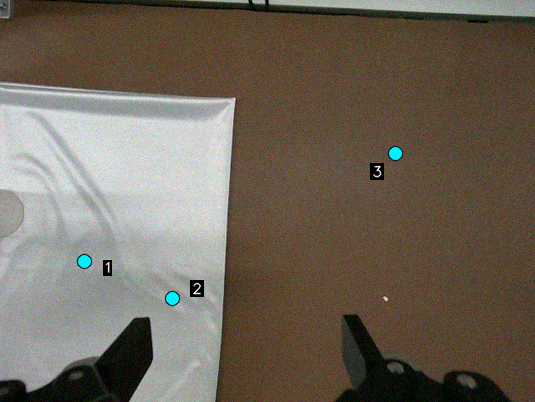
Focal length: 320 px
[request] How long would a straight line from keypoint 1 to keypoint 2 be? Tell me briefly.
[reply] The straight-line distance between keypoint 1 and keypoint 2 is 18.0cm.
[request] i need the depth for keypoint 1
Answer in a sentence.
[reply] The distance from the camera to keypoint 1 comes out to 60.0cm.
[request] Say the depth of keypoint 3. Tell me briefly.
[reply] From the viewpoint of this photo, keypoint 3 is 59.8cm away.
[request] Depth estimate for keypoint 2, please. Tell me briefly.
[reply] The camera sees keypoint 2 at a depth of 60.1cm.
